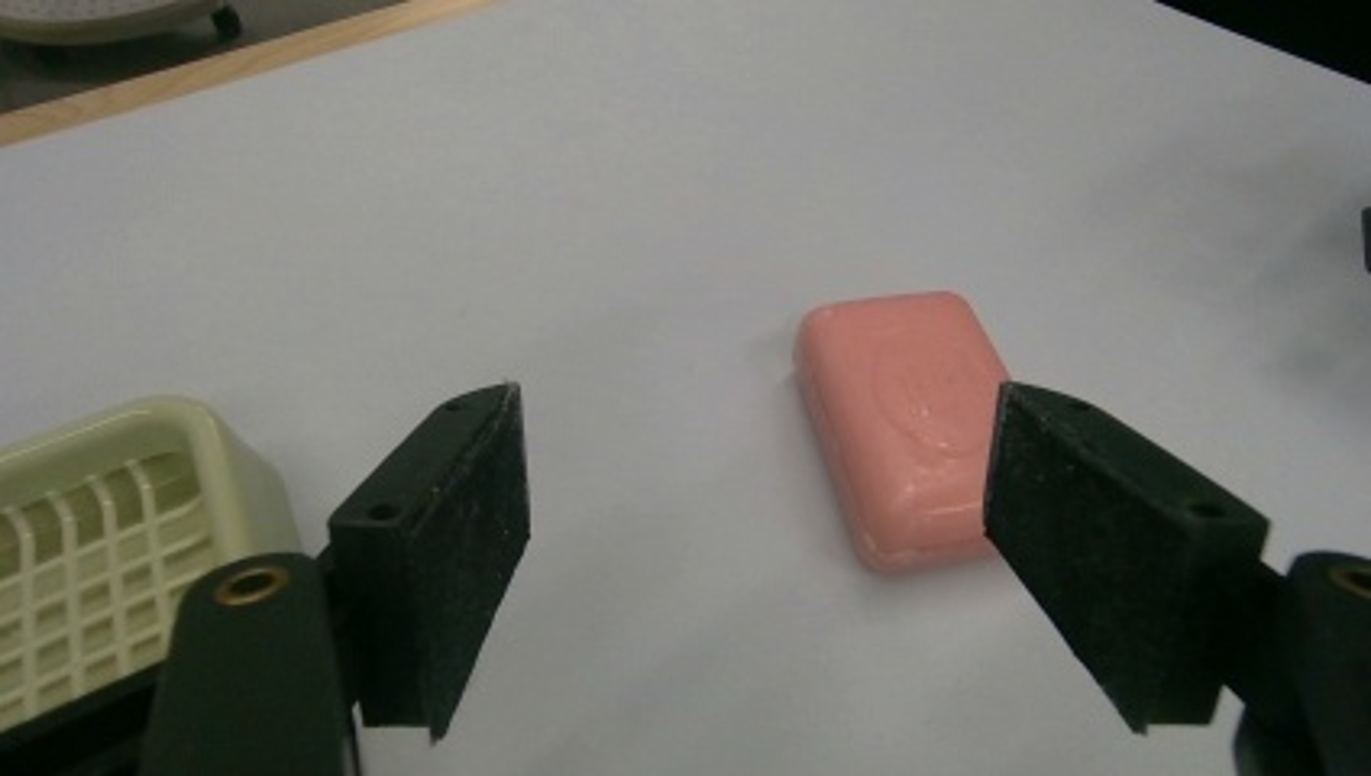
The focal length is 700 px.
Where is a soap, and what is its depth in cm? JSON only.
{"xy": [903, 425], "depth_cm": 17.9}
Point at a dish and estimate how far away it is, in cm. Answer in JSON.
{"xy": [111, 535], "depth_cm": 17.2}
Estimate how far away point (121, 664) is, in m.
0.153
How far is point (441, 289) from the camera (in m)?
0.246
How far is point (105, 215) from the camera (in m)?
0.268
